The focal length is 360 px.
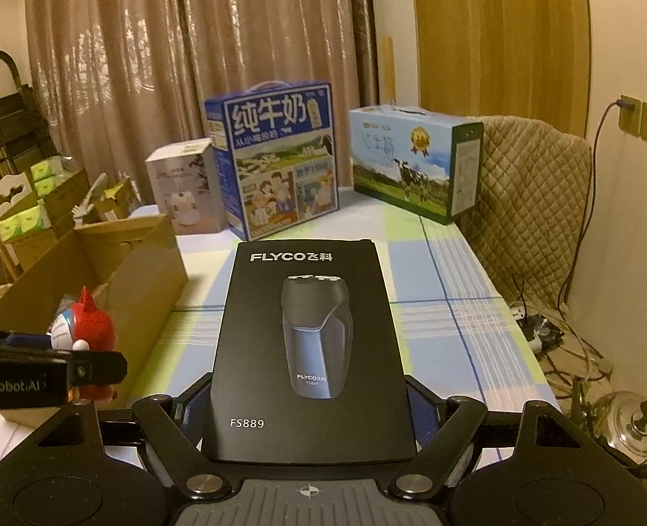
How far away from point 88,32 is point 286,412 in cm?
210.5

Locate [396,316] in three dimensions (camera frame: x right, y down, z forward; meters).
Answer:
(0.100, 0.072, 0.476)

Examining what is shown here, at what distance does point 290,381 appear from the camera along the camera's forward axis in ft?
0.389

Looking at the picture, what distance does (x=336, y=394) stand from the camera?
0.378 feet

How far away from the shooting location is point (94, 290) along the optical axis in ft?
1.897

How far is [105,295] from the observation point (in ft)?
1.133

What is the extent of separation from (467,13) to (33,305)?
1.048m

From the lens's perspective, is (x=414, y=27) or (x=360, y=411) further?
(x=414, y=27)

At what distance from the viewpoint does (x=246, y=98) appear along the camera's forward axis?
0.553 metres

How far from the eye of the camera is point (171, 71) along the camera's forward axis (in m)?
1.445

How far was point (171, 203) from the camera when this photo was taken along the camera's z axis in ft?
2.279

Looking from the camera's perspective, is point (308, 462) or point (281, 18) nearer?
point (308, 462)

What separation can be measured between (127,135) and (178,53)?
1.764ft

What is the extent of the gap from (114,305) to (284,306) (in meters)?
0.315

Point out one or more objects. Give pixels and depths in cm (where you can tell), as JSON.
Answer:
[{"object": "black FLYCO shaver box", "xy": [309, 342], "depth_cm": 13.2}, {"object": "metal kettle", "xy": [629, 423]}, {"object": "figurine", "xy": [85, 320], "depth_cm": 17.3}]

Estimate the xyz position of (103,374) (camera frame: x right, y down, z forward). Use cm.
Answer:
(-11.2, 5.5, 15.0)

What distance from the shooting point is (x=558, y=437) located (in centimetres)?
6.5

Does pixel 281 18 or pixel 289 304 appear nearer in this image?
pixel 289 304
